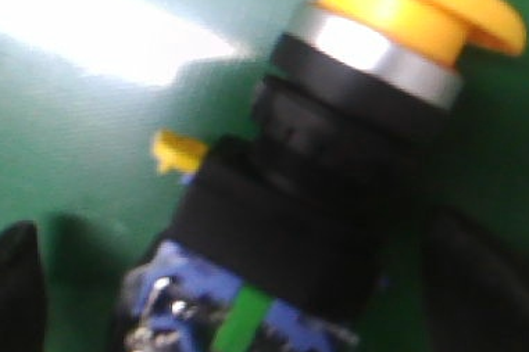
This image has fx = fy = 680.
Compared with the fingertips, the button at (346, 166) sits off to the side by 14 mm to the right.
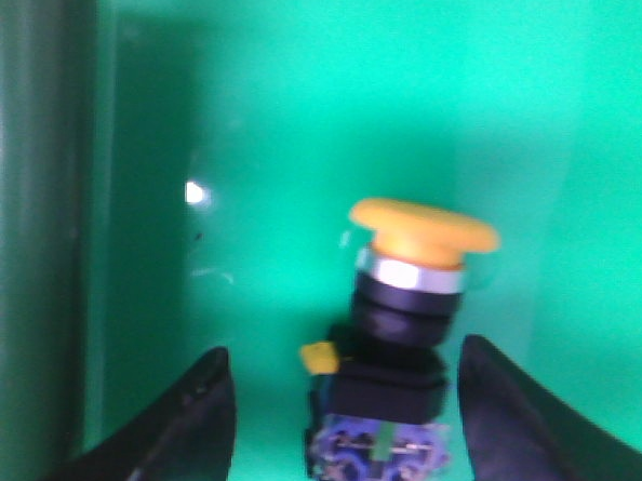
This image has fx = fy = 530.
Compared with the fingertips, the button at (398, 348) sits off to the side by 10 mm to the right.
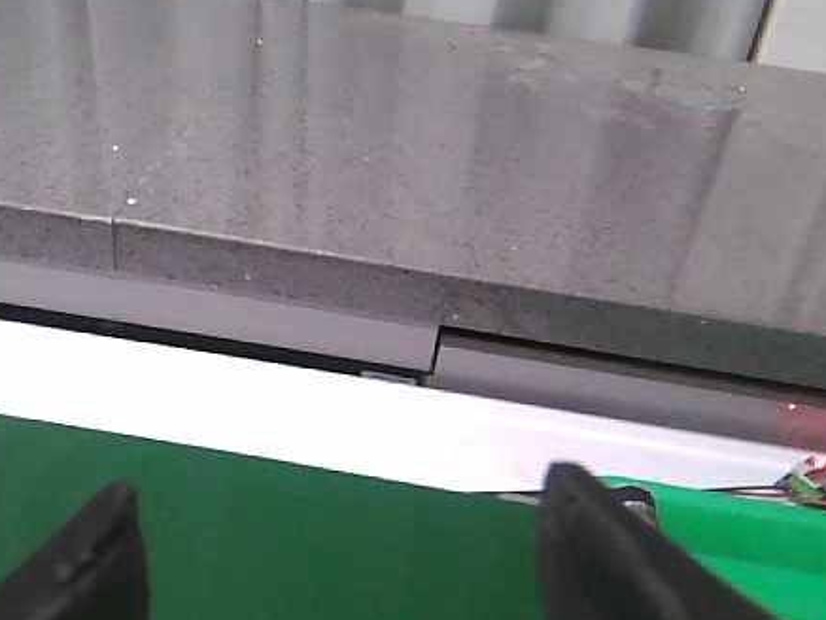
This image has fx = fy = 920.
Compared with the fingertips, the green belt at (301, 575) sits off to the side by 16 mm to the left.
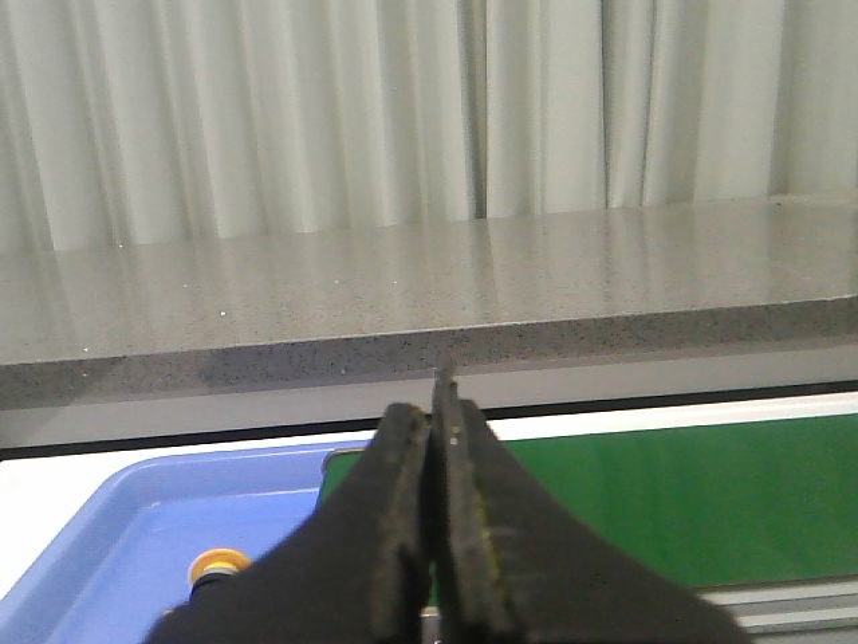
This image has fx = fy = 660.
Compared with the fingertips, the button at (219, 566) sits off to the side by 119 mm to the left.
